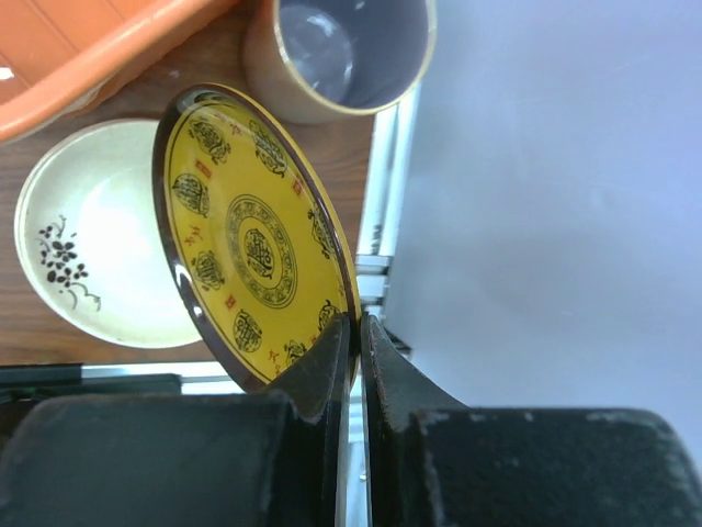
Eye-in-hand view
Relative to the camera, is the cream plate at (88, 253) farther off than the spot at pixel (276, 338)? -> Yes
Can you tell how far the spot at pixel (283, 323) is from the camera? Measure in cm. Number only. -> 20.7
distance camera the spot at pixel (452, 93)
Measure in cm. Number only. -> 35.0
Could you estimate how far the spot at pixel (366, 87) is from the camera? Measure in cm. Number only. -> 28.8
